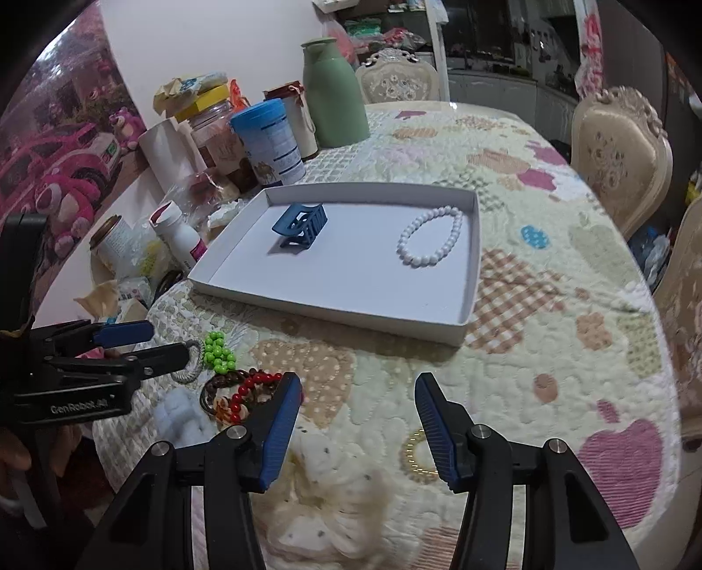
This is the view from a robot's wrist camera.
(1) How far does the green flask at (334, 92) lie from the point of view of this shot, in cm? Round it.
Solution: Roughly 44 cm.
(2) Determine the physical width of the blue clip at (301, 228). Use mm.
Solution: Roughly 74 mm.
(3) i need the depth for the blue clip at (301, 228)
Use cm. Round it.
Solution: Roughly 32 cm.
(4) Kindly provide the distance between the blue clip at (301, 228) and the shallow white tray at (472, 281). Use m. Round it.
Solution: Roughly 0.21 m.
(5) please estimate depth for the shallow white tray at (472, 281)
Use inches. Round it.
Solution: Roughly 9 in.
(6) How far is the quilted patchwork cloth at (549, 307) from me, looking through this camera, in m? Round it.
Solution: Roughly 0.22 m.
